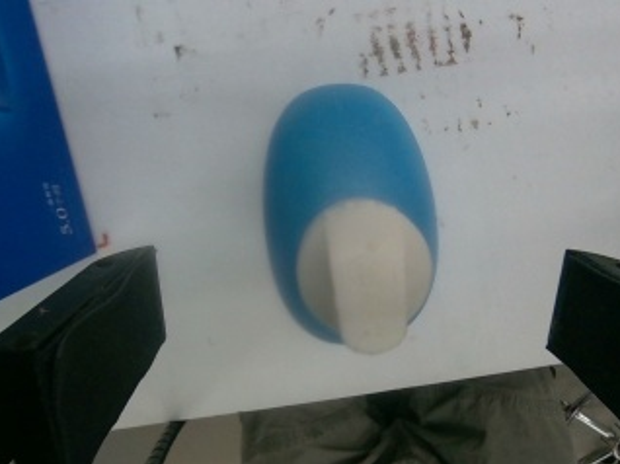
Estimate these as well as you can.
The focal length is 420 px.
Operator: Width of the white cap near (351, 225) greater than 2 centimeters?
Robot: yes
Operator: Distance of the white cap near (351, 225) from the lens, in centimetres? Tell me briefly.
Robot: The depth of the white cap near (351, 225) is 9.9 centimeters.
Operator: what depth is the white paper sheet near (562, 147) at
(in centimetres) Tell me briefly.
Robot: Looking through the camera, the white paper sheet near (562, 147) is about 28.5 centimeters away.
